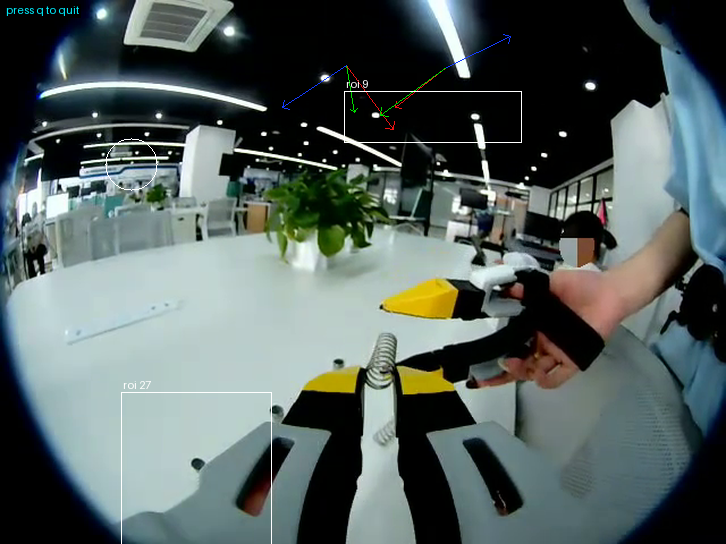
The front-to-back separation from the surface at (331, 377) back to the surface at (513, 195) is 533.2 cm.
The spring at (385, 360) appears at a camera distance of 12.3 cm.
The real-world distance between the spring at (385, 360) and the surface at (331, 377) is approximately 3.8 cm.
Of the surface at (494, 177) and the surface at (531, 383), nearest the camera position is the surface at (531, 383).
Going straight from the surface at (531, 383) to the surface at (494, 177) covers 651.1 cm.
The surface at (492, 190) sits 555.2 cm from the camera.
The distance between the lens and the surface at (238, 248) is 83.7 cm.
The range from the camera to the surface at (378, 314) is 47.4 cm.
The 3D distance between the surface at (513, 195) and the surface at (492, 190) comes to 60.2 cm.
